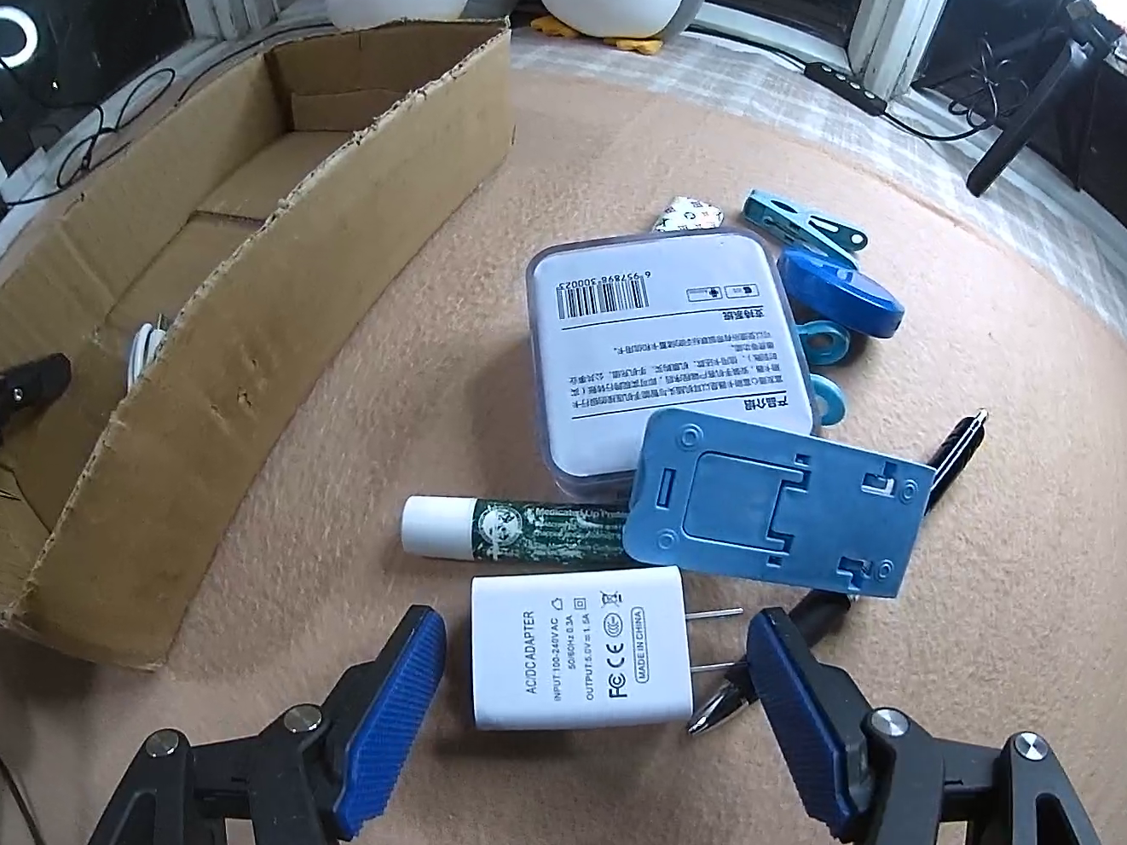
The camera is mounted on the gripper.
(1) If something is placed just right of the white charger near x=589, y=649 in the picture, is it on the side of the white charger near x=589, y=649 that faces the teal clip near x=802, y=225?
(a) no
(b) yes
Solution: b
(2) If a robot correctly reported which side of the white charger near x=589, y=649 the teal clip near x=802, y=225 is on, what did it report, left or right?
(a) right
(b) left
Solution: a
(3) If a flash went off at the camera, which object would its light reach first, the white charger near x=589, y=649 or the teal clip near x=802, y=225?
(a) the teal clip
(b) the white charger
Solution: b
(4) Under the rule 'ignore the teal clip near x=802, y=225 unless it is the farther of it and the white charger near x=589, y=649 from the lens', is the teal clip near x=802, y=225 ignored?
(a) yes
(b) no
Solution: b
(5) Relative to the box near x=144, y=483, is steering to the right a move away from or toward it?
(a) toward
(b) away from
Solution: b
(6) Would a gripper starting at the right edge of the image have less or more risk of hitting the box near x=144, y=483 than one at the left edge?
(a) less
(b) more
Solution: a
